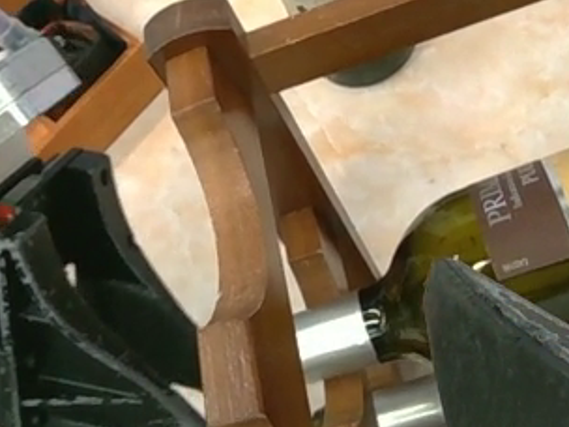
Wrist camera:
Q: Which is more close to camera, the spot at pixel 34,287 or the spot at pixel 489,161?
A: the spot at pixel 34,287
Q: Which would the camera see as farther away: the spot at pixel 452,371 or the spot at pixel 81,29?
A: the spot at pixel 81,29
Q: For this image, determine the depth of the spot at pixel 294,405. Report lengths in m. Round it.
A: 0.21 metres
